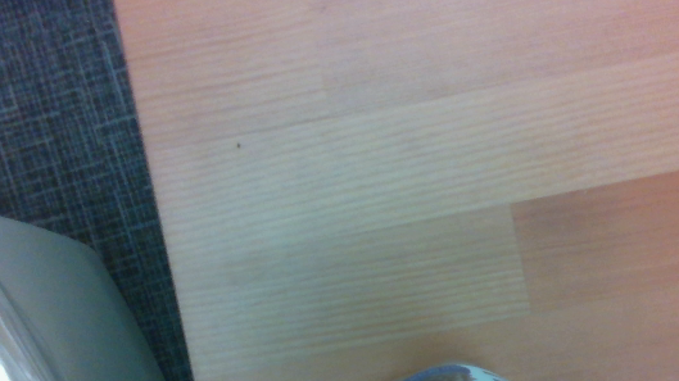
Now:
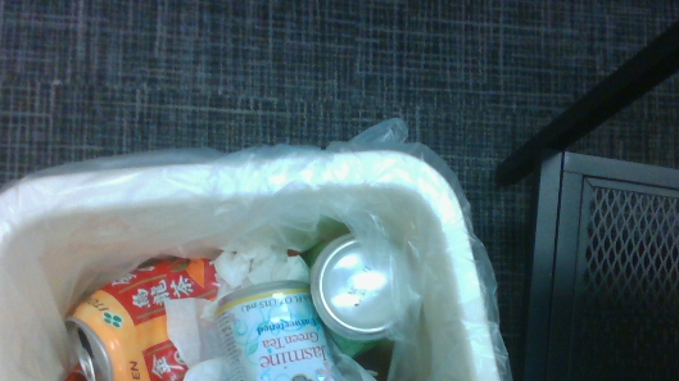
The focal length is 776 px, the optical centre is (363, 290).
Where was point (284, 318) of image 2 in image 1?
out of view
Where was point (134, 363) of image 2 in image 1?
out of view
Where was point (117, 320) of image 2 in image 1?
out of view
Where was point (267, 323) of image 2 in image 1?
out of view
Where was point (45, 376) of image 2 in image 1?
out of view
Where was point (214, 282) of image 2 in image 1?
out of view
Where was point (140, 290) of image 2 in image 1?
out of view
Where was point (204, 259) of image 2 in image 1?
out of view
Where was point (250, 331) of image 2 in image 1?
out of view
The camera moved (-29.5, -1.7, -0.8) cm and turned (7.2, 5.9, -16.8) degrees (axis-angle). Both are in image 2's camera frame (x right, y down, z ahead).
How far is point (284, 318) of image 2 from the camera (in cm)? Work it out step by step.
Match in image 1: out of view, so can't triangulate
Depth ~ 44.2 cm
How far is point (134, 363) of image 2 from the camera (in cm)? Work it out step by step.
Match in image 1: out of view, so can't triangulate
Depth ~ 46.6 cm
